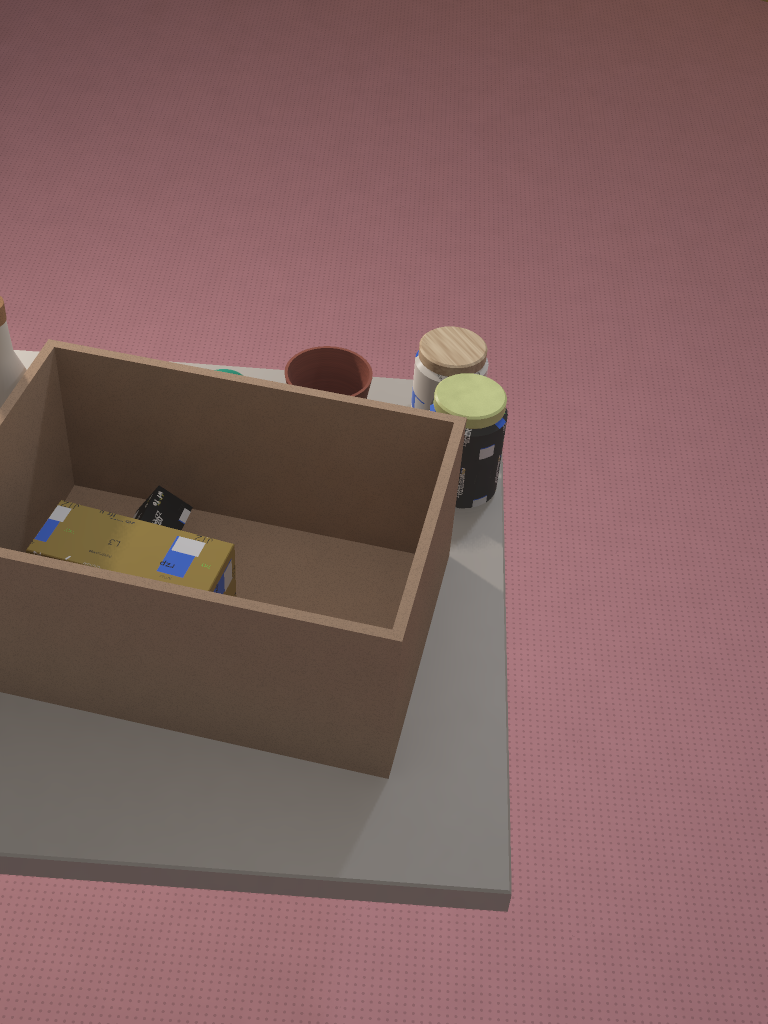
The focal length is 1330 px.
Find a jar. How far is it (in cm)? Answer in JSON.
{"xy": [479, 432], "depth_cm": 122.9}
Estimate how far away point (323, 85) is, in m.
3.61
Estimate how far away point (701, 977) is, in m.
1.80
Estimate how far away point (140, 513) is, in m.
1.21
